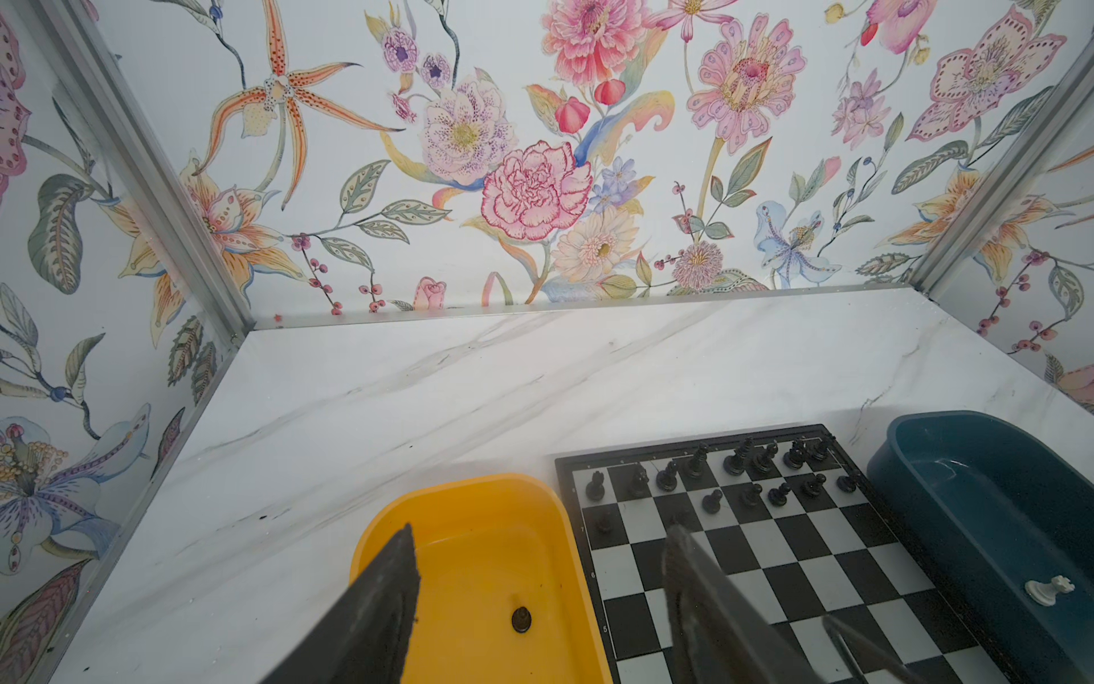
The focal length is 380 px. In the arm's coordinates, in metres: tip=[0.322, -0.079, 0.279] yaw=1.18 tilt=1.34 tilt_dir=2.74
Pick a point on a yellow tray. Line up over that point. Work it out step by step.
Yellow tray: pixel (496, 549)
Going straight down, the gripper lands: below the picture
Gap right in the picture: about -0.024 m
Gap up in the picture: about 0.108 m
Picture right, in the arm's axes = (cos(yaw), sin(yaw)) = (cos(1.18), sin(1.18)) = (0.381, 0.925)
Picture up, in the arm's axes = (-sin(yaw), cos(yaw)) = (-0.925, 0.381)
Move = gap right * picture right + gap up * picture up = -0.024 * (0.381, 0.925) + 0.108 * (-0.925, 0.381) = (-0.109, 0.019) m
Target = tip + move = (0.322, -0.079) + (-0.109, 0.019) = (0.213, -0.060) m
Distance to move = sqrt((-0.109)^2 + 0.019^2) = 0.111 m
Lined up already (within 0.02 m)? 0.111 >= 0.02, so no
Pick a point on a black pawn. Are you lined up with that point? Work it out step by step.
Black pawn: pixel (594, 490)
Going straight down, the gripper lands: below the picture
Gap right in the picture: about 0.067 m
Gap up in the picture: about 0.150 m
Picture right, in the arm's axes = (cos(yaw), sin(yaw)) = (cos(1.18), sin(1.18)) = (0.381, 0.925)
Picture up, in the arm's axes = (-sin(yaw), cos(yaw)) = (-0.925, 0.381)
Move = gap right * picture right + gap up * picture up = 0.067 * (0.381, 0.925) + 0.150 * (-0.925, 0.381) = (-0.113, 0.119) m
Target = tip + move = (0.322, -0.079) + (-0.113, 0.119) = (0.209, 0.040) m
Distance to move = sqrt((-0.113)^2 + 0.119^2) = 0.164 m
Lined up (within 0.02 m)? 0.164 >= 0.02, so no
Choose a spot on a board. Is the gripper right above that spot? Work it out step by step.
Board: pixel (811, 557)
Going straight down, the gripper lands: below the picture
Gap right in the picture: about 0.254 m
Gap up in the picture: about 0.097 m
Picture right, in the arm's axes = (cos(yaw), sin(yaw)) = (cos(1.18), sin(1.18)) = (0.381, 0.925)
Picture up, in the arm's axes = (-sin(yaw), cos(yaw)) = (-0.925, 0.381)
Move = gap right * picture right + gap up * picture up = 0.254 * (0.381, 0.925) + 0.097 * (-0.925, 0.381) = (0.007, 0.272) m
Target = tip + move = (0.322, -0.079) + (0.007, 0.272) = (0.329, 0.193) m
Distance to move = sqrt(0.007^2 + 0.272^2) = 0.272 m
Lined up (within 0.02 m)? 0.272 >= 0.02, so no
